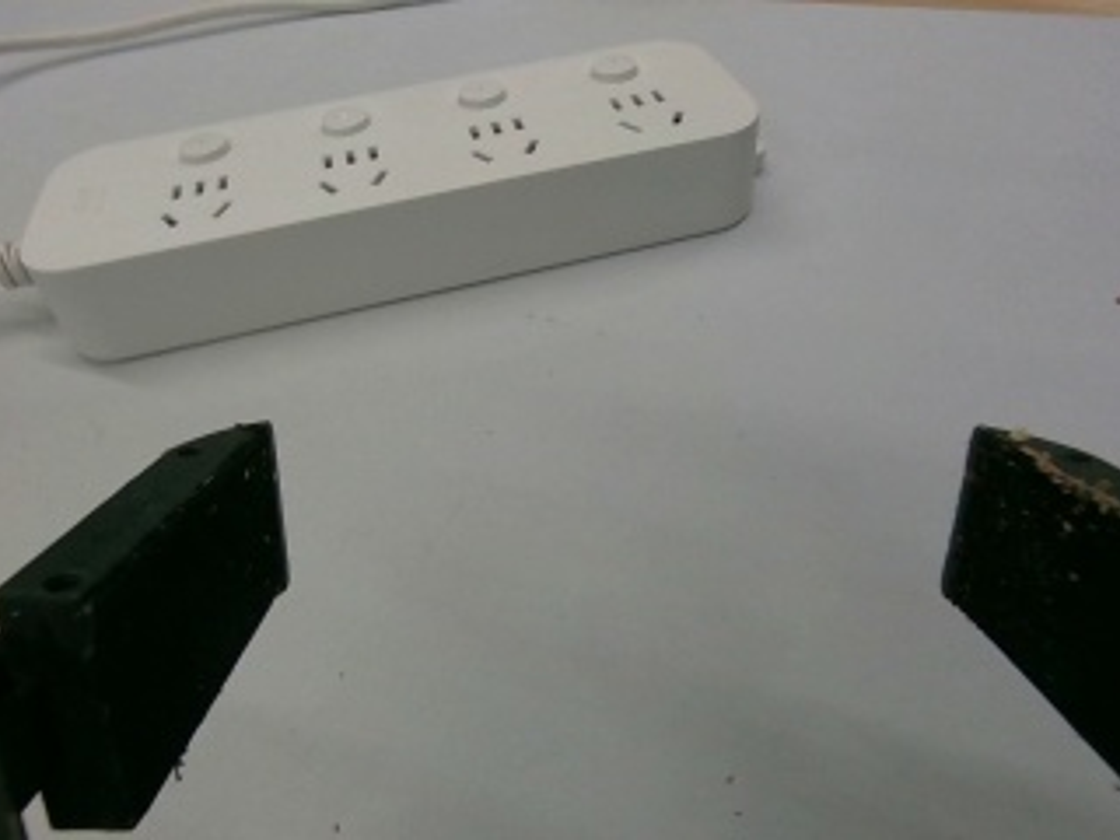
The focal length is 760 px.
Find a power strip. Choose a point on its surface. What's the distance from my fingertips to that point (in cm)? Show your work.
Where the fingertips would meet: pixel (598, 464), depth ~ 11.2 cm
Power strip: pixel (243, 225), depth ~ 19.3 cm
Forward = object depth - fingertip depth = 19.3 - 11.2 = 8.1 cm
Right of the fingertips ~ -8.4 cm
Down from the fingertips ~ -5.6 cm
Total distance = sqrt(forward**2 + right**2 + down**2) = sqrt(8.1**2 + (-8.4)**2 + (-5.6)**2) = 12.9 cm
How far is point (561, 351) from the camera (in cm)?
19.8
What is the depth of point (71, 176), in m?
0.220
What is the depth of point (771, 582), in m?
0.147
